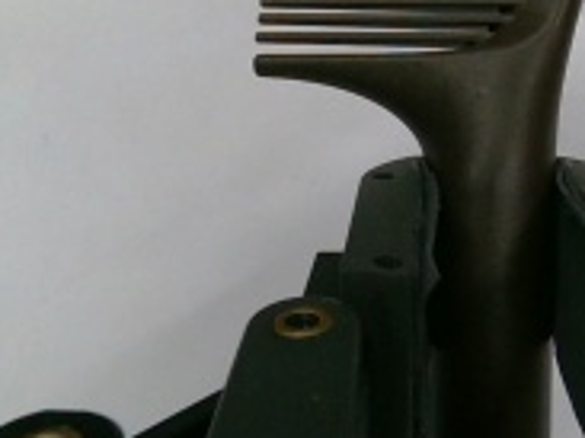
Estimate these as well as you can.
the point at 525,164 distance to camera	4 inches.
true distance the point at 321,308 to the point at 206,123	5 inches.
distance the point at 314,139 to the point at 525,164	4 inches.
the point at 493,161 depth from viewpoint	4 inches.
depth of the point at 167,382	7 inches.
